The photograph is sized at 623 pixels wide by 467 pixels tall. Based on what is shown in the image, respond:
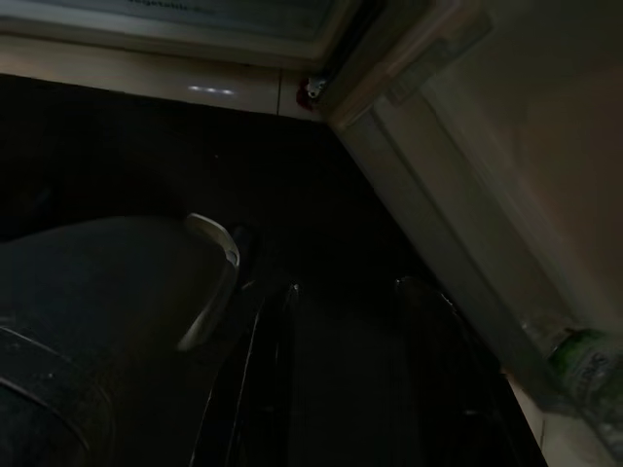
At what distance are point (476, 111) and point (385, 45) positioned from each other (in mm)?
101

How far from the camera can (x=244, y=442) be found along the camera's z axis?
0.06 meters

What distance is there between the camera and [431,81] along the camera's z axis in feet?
1.14

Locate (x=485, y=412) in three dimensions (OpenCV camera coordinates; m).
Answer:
(0.030, 0.031, 0.067)

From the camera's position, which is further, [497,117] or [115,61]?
[115,61]

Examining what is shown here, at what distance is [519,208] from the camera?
37.6 centimetres

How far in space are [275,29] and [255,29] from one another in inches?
1.21

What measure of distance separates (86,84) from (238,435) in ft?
2.34

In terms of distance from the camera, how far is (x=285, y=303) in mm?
94

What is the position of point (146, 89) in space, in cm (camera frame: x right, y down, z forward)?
(-27.1, -23.2, 64.0)

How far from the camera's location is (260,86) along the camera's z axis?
2.209 ft

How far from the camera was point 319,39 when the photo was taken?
1.916 feet

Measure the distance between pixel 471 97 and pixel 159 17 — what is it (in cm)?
44.6

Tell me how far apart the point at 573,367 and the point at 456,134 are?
214mm

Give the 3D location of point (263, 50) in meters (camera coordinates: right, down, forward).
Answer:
(-0.075, -0.280, 0.603)

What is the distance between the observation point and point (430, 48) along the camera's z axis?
0.31 metres

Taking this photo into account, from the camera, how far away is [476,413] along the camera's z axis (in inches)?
2.64

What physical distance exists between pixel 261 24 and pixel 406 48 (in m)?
0.33

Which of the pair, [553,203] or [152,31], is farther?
[152,31]

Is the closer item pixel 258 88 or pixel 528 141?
pixel 528 141

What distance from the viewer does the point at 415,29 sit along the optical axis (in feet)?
0.95
